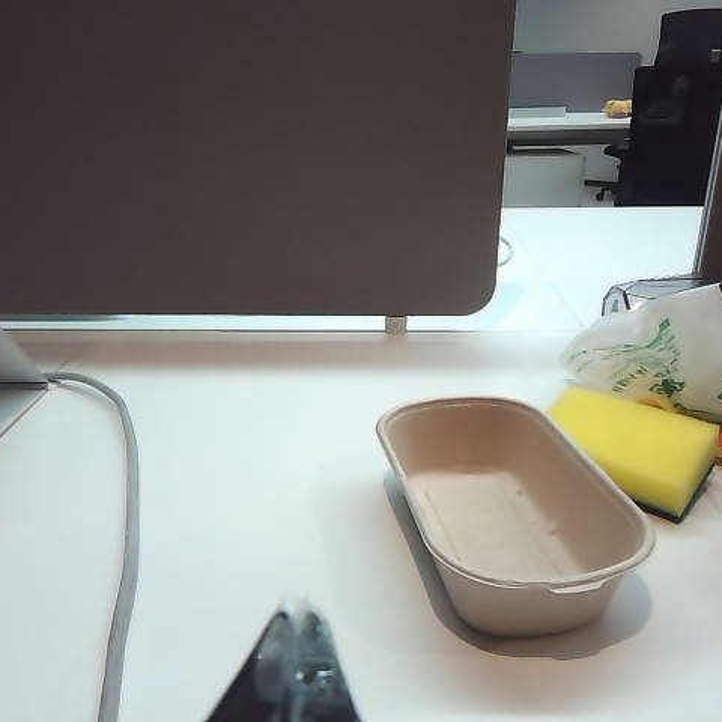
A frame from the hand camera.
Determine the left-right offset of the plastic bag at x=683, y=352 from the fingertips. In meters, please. right 0.226 m
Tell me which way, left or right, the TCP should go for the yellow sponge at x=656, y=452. right
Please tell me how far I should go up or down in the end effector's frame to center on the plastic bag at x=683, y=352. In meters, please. down 0.160 m
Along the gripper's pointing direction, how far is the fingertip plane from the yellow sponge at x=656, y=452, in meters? 0.263 m
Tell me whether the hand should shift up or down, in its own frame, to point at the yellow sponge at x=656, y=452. down
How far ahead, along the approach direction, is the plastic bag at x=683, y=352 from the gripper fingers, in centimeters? 34.6 cm
